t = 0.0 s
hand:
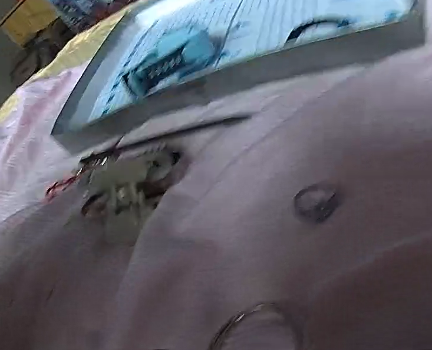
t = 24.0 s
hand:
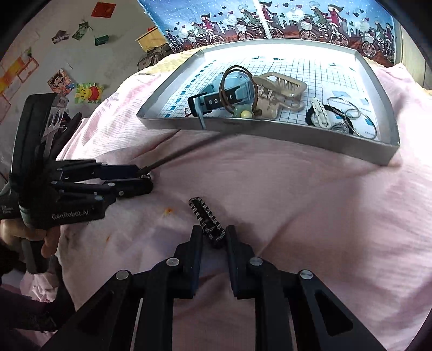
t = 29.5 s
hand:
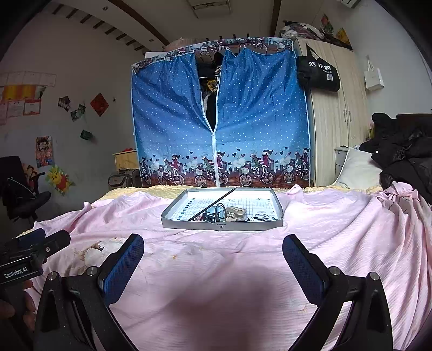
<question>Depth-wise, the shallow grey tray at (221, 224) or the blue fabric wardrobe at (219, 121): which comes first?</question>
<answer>the shallow grey tray</answer>
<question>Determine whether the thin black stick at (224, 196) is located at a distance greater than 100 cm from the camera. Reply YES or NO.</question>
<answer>NO</answer>
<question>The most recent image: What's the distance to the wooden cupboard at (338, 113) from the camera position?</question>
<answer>101.3 cm</answer>
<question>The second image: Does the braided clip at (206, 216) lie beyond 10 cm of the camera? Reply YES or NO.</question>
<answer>YES</answer>
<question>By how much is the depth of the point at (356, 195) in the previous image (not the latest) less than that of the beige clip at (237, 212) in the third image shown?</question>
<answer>37.8 cm</answer>
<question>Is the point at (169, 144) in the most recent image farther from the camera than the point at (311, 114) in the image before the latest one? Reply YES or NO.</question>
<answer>YES</answer>
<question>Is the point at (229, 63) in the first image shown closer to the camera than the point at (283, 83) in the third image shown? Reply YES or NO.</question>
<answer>YES</answer>
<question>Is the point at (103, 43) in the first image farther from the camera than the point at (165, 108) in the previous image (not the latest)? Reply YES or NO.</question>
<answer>YES</answer>
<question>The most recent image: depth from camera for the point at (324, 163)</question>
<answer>117.3 cm</answer>
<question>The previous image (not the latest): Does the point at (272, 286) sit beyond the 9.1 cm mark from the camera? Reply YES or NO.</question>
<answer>NO</answer>
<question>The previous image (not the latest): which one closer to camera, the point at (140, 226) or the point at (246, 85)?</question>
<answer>the point at (140, 226)</answer>
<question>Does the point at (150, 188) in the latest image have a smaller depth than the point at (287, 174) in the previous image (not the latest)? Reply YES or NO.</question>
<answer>NO</answer>
